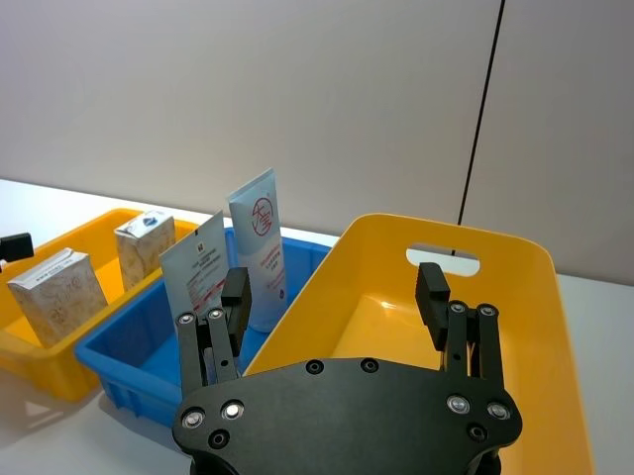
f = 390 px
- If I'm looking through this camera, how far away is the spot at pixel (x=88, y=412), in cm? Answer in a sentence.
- In camera coordinates, the spot at pixel (x=88, y=412) has a depth of 35.7 cm.
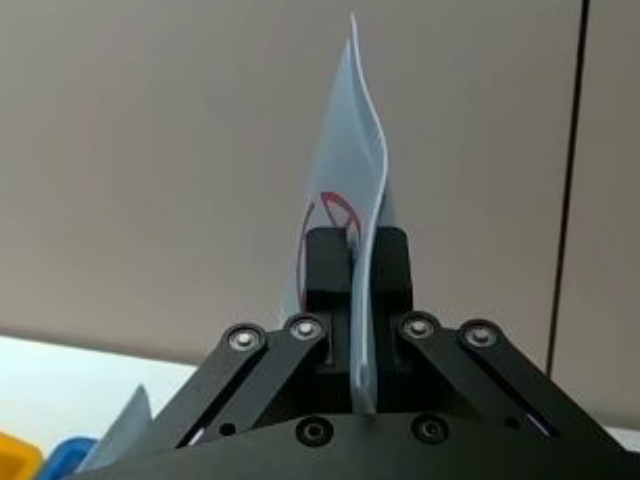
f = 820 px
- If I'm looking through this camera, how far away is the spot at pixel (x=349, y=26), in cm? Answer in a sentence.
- In camera coordinates, the spot at pixel (x=349, y=26) has a depth of 48.5 cm.
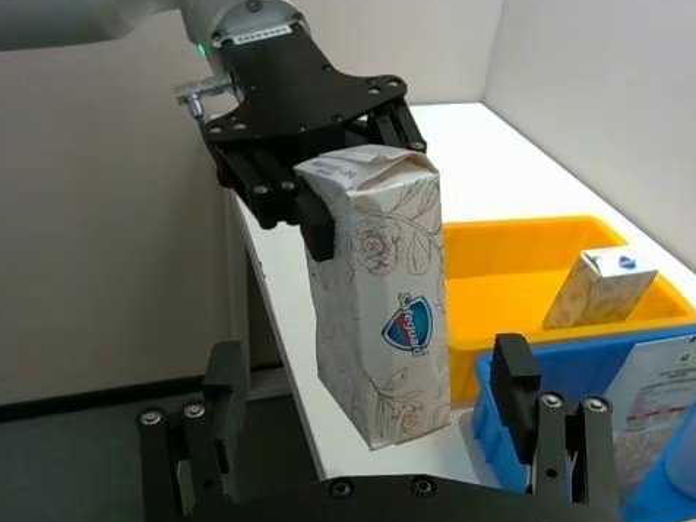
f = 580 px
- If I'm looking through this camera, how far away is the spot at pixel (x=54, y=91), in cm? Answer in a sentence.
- In camera coordinates, the spot at pixel (x=54, y=91) has a depth of 86.8 cm.
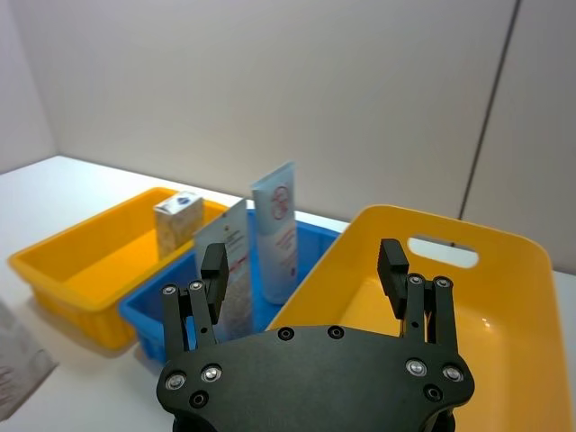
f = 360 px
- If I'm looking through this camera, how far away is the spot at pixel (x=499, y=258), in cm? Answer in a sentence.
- In camera coordinates, the spot at pixel (x=499, y=258) has a depth of 39.8 cm.
